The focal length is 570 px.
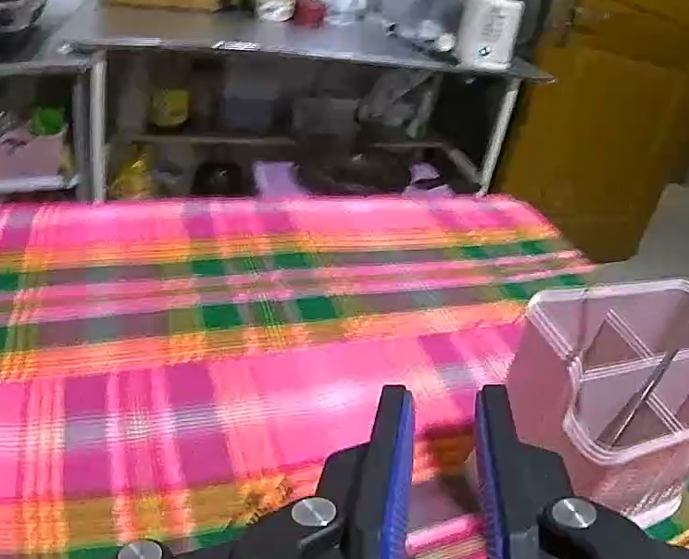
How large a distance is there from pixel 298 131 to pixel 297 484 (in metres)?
1.357

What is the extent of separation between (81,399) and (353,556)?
1.131ft

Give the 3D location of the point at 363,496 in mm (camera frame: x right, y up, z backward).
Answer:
(2, -34, -85)

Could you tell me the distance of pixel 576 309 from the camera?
1.027 ft

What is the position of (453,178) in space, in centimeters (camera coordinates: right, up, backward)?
(32.0, 30.1, -165.2)

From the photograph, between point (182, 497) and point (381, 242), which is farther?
point (381, 242)

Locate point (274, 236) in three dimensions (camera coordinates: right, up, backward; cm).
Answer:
(-7.1, 4.2, -57.0)

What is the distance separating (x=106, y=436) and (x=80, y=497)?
1.97 inches

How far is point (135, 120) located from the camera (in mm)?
1412

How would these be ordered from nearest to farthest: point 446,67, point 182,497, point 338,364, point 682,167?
point 182,497 → point 338,364 → point 446,67 → point 682,167

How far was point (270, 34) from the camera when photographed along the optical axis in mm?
1219

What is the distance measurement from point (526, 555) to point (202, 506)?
0.285 metres

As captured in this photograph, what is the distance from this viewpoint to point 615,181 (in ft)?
5.988

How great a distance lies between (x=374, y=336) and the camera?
1.523 ft

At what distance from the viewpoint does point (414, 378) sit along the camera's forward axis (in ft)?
1.410

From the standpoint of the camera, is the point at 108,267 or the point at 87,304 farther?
the point at 108,267

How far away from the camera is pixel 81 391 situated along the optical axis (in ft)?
1.203

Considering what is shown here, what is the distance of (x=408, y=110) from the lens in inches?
63.89

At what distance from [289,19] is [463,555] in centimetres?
140.5

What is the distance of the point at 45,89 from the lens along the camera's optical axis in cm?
106.2

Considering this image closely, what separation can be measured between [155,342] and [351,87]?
4.385 feet

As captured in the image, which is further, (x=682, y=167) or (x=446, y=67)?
(x=682, y=167)

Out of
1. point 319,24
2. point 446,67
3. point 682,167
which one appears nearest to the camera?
point 446,67
